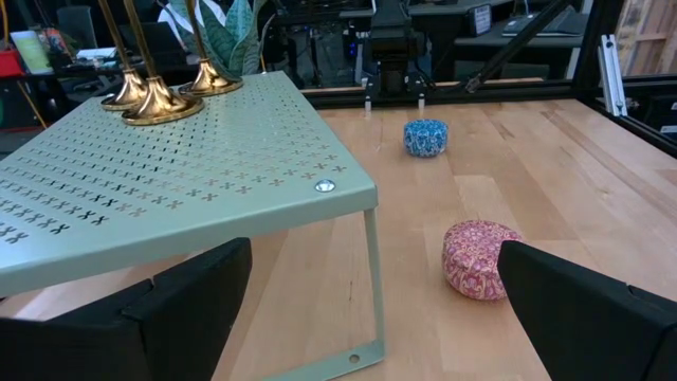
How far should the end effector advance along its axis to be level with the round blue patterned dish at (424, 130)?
39 centimetres
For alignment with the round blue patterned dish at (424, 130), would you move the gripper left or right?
right
